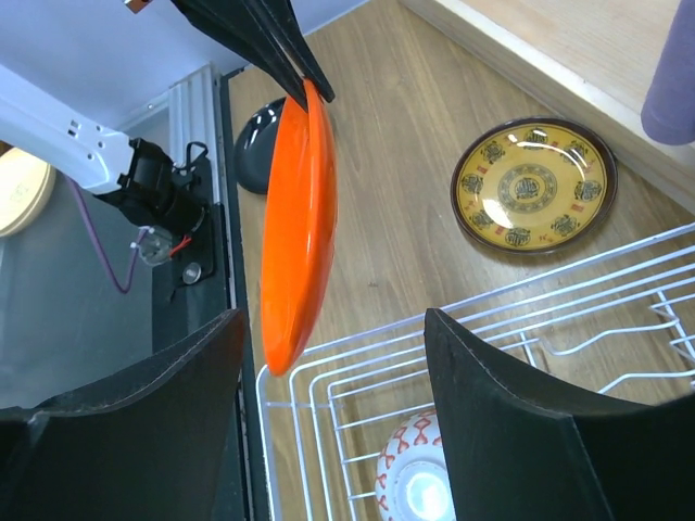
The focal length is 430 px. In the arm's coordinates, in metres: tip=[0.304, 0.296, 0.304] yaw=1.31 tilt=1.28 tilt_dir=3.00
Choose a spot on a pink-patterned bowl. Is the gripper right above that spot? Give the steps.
Pink-patterned bowl: at (414, 493)
Spot straight below the gripper: (462, 388)
Offset right in the picture ≈ -0.031 m
Offset up in the picture ≈ -0.080 m
Picture right, in the arm's axes = (cos(yaw), sin(yaw)) = (cos(1.31), sin(1.31)) = (0.258, 0.966)
Picture up, in the arm's axes = (-sin(yaw), cos(yaw)) = (-0.966, 0.258)
Move = offset right × picture right + offset up × picture up = -0.031 × (0.258, 0.966) + (-0.080) × (-0.966, 0.258) = (0.069, -0.051) m
Target = tip + move = (0.304, 0.296) + (0.069, -0.051) = (0.373, 0.245) m
Length of the move = √(0.069² + (-0.051)²) = 0.086 m
Lined up (within 0.02 m)? 0.086 ≥ 0.02, so no
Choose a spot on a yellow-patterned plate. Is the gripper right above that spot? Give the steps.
Yellow-patterned plate: at (534, 183)
Spot straight below the gripper: (462, 388)
Offset right in the picture ≈ 0.095 m
Offset up in the picture ≈ 0.191 m
Picture right, in the arm's axes = (cos(yaw), sin(yaw)) = (cos(1.31), sin(1.31)) = (0.258, 0.966)
Picture up, in the arm's axes = (-sin(yaw), cos(yaw)) = (-0.966, 0.258)
Move = offset right × picture right + offset up × picture up = 0.095 × (0.258, 0.966) + 0.191 × (-0.966, 0.258) = (-0.160, 0.141) m
Target = tip + move = (0.304, 0.296) + (-0.160, 0.141) = (0.144, 0.437) m
Length of the move = √((-0.160)² + 0.141²) = 0.213 m
Lined up (within 0.02 m)? 0.213 ≥ 0.02, so no
